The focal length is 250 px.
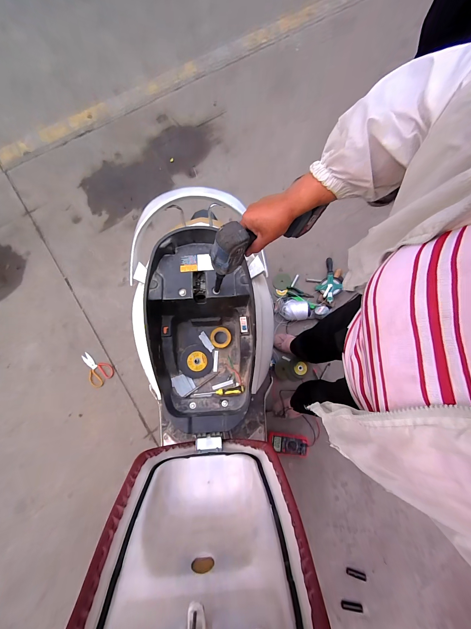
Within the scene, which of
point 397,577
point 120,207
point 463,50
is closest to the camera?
point 463,50

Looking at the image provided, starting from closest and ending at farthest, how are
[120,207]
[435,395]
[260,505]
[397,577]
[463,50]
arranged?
1. [435,395]
2. [463,50]
3. [260,505]
4. [397,577]
5. [120,207]

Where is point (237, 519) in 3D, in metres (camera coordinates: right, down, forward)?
(0.002, 0.429, 0.505)

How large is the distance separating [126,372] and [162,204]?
3.066 feet

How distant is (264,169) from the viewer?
1603 millimetres

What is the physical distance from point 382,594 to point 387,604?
3.1 centimetres

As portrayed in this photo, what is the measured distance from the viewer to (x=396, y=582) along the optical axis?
101.8 centimetres

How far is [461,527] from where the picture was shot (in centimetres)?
19.5

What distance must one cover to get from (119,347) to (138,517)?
979 mm

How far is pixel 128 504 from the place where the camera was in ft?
1.59

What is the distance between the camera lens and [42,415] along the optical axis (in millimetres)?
1225

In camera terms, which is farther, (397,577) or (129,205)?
(129,205)

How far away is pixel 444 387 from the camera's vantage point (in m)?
0.20

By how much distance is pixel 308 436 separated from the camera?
112.7 centimetres

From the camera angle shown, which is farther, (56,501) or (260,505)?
(56,501)

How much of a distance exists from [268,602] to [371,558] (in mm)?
1079

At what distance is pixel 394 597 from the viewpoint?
0.99 m

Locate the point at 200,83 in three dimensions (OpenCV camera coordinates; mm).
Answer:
(-248, -1585, 1742)

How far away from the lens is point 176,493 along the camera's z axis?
0.58 meters

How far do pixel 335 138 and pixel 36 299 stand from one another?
1.65m

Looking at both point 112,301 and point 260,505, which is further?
point 112,301

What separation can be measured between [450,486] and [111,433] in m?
1.36

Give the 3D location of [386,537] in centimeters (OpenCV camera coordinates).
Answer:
(61.6, 91.9, 100.4)
